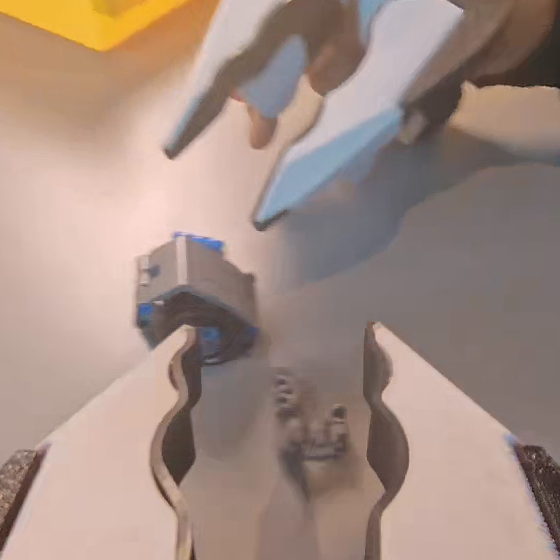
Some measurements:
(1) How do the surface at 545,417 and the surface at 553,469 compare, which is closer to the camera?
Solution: surface at 553,469
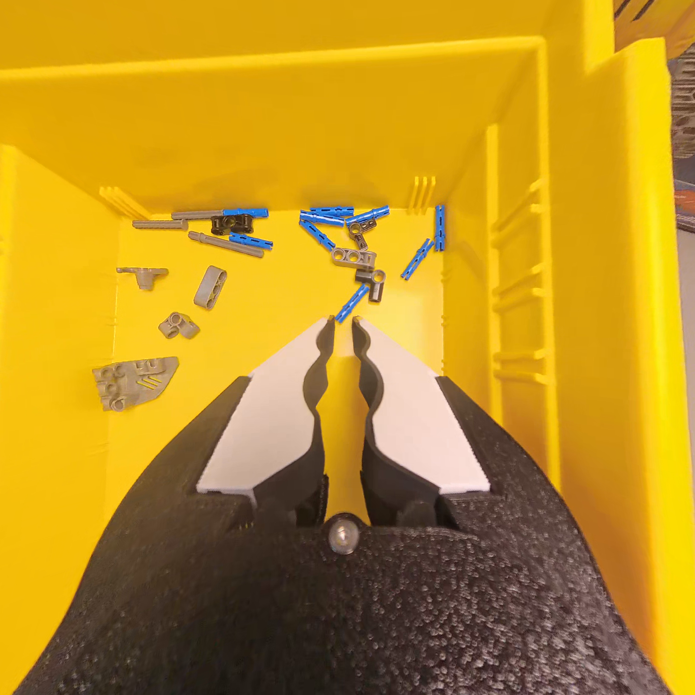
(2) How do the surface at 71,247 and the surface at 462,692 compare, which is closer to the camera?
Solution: surface at 462,692
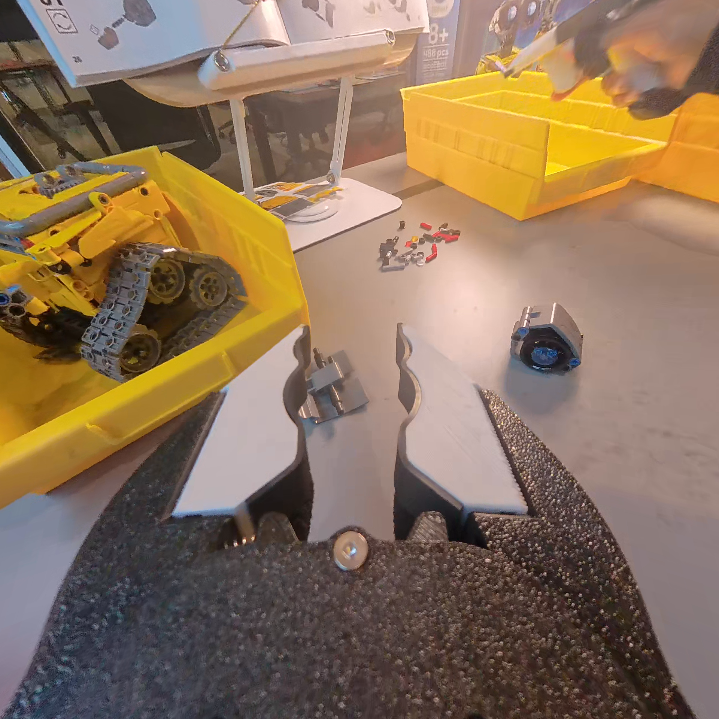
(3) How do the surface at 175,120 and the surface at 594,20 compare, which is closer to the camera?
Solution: surface at 594,20
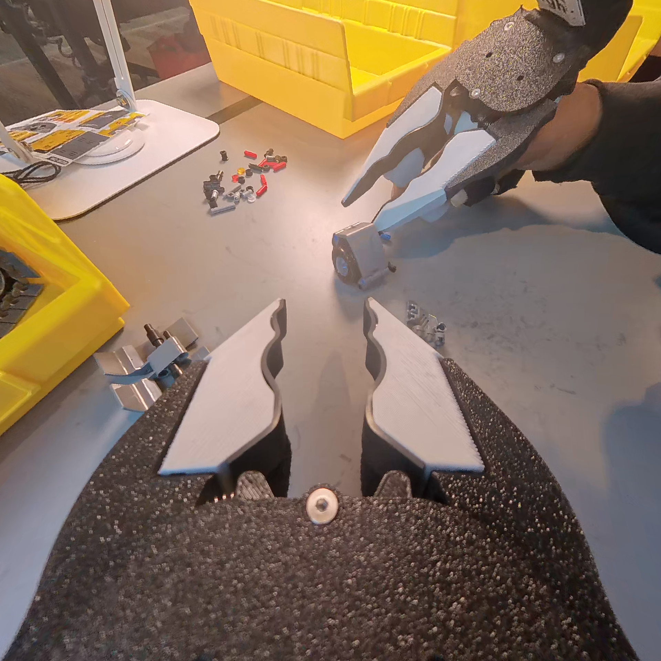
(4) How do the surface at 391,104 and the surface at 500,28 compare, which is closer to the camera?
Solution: surface at 500,28
